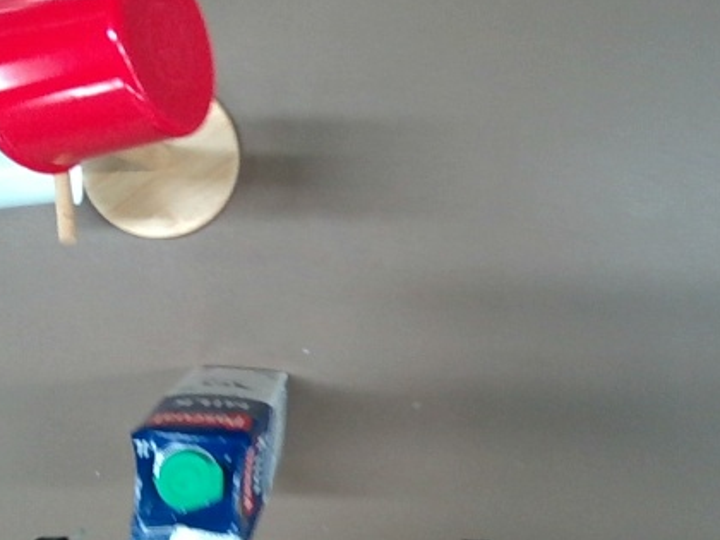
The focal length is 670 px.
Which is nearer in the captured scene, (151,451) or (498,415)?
(151,451)

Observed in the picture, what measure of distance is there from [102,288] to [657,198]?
1.468 feet

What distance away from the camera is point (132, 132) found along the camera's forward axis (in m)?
0.244

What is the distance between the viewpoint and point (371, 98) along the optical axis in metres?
0.530

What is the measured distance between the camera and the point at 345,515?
545 millimetres

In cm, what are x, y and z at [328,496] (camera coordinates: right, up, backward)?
(-2.7, -19.0, -54.4)

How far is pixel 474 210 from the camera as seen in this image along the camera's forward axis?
537 mm

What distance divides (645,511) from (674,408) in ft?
0.295

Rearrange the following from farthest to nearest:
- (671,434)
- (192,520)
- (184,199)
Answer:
(671,434) > (184,199) > (192,520)

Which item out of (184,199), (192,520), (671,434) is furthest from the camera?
(671,434)

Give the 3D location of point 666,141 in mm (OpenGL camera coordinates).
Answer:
(235, 98, -541)

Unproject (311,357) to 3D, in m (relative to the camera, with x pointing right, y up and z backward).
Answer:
(-0.040, -0.072, -0.538)

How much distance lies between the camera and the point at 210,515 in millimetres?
341

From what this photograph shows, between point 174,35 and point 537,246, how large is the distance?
1.200ft

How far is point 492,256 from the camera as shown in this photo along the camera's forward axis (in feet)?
1.771

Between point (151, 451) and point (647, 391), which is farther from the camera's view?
point (647, 391)

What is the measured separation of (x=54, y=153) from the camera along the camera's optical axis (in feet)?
0.824

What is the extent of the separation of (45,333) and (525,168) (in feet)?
1.342

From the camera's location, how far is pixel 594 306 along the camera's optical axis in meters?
0.545

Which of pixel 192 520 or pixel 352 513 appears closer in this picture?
pixel 192 520

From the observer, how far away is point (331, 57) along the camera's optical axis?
527 mm

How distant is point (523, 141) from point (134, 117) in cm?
36.7

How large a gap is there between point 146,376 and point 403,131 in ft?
0.938
